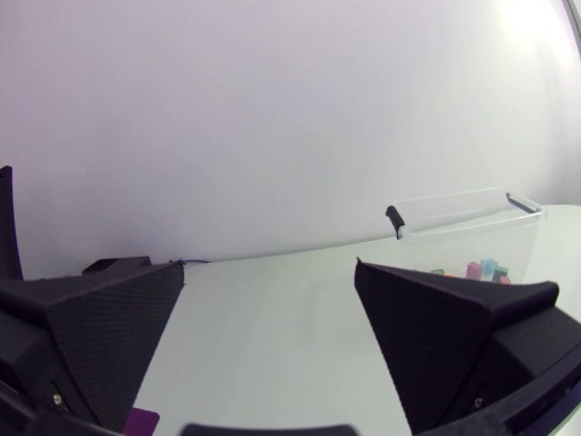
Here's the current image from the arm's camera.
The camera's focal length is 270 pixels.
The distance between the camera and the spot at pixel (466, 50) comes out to 62.1 cm.
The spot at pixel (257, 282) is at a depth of 67.8 cm.
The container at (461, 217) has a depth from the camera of 50.1 cm.
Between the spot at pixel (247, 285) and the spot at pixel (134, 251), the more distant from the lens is the spot at pixel (134, 251).
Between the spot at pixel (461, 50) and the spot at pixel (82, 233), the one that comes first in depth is the spot at pixel (461, 50).
